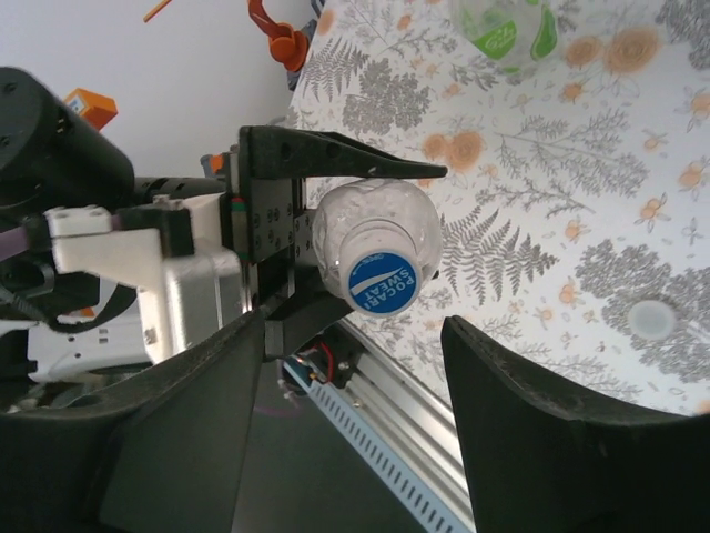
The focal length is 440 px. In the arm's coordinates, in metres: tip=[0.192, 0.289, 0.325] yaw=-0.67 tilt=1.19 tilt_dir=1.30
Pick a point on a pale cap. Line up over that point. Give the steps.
Pale cap: pixel (651, 319)
Where the gripper would land: (614, 330)
Error right in the image ~ 0.028 m
Error up in the image ~ 0.008 m
Image right, in the arm's axes = (cos(yaw), sin(yaw)) = (cos(-0.67), sin(-0.67)) = (0.784, -0.621)
Image up, in the arm's axes = (-sin(yaw), cos(yaw)) = (0.621, 0.784)
Move = error right * image right + error up * image up = 0.028 * (0.784, -0.621) + 0.008 * (0.621, 0.784) = (0.027, -0.011) m
New position = tip + move = (0.192, 0.289) + (0.027, -0.011) = (0.219, 0.278) m
Distance to move = sqrt(0.027**2 + (-0.011)**2) = 0.029 m
Lined up already (within 0.02 m)? 0.029 >= 0.02, so no
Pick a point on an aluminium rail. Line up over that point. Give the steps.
Aluminium rail: pixel (411, 428)
Where the gripper would land: (614, 330)
Error right in the image ~ -0.220 m
Error up in the image ~ -0.110 m
Image right, in the arm's axes = (cos(yaw), sin(yaw)) = (cos(-0.67), sin(-0.67)) = (0.784, -0.621)
Image up, in the arm's axes = (-sin(yaw), cos(yaw)) = (0.621, 0.784)
Move = error right * image right + error up * image up = -0.220 * (0.784, -0.621) + (-0.110) * (0.621, 0.784) = (-0.241, 0.050) m
New position = tip + move = (0.192, 0.289) + (-0.241, 0.050) = (-0.049, 0.339) m
Distance to move = sqrt((-0.241)**2 + 0.050**2) = 0.246 m
Lined up already (within 0.02 m)? 0.246 >= 0.02, so no
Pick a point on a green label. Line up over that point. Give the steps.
Green label: pixel (504, 28)
Where the gripper would land: (614, 330)
Error right in the image ~ -0.037 m
Error up in the image ~ 0.251 m
Image right, in the arm's axes = (cos(yaw), sin(yaw)) = (cos(-0.67), sin(-0.67)) = (0.784, -0.621)
Image up, in the arm's axes = (-sin(yaw), cos(yaw)) = (0.621, 0.784)
Move = error right * image right + error up * image up = -0.037 * (0.784, -0.621) + 0.251 * (0.621, 0.784) = (0.127, 0.220) m
New position = tip + move = (0.192, 0.289) + (0.127, 0.220) = (0.319, 0.509) m
Distance to move = sqrt(0.127**2 + 0.220**2) = 0.254 m
Lined up already (within 0.02 m)? 0.254 >= 0.02, so no
